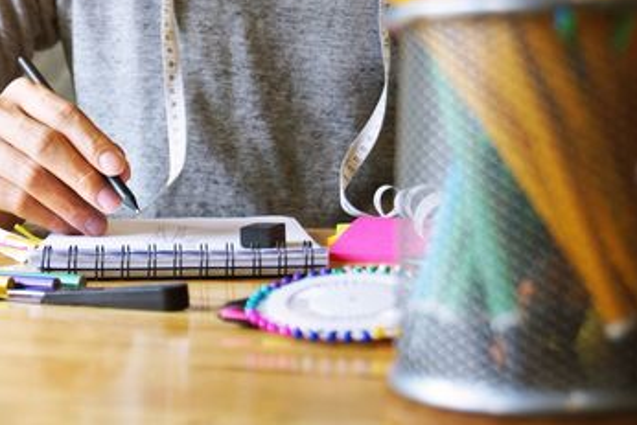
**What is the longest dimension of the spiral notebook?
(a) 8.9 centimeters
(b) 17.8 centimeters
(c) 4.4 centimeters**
(b) 17.8 centimeters

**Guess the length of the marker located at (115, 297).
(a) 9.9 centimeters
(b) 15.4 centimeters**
(a) 9.9 centimeters

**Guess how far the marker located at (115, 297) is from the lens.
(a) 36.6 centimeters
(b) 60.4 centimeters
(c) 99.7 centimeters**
(c) 99.7 centimeters

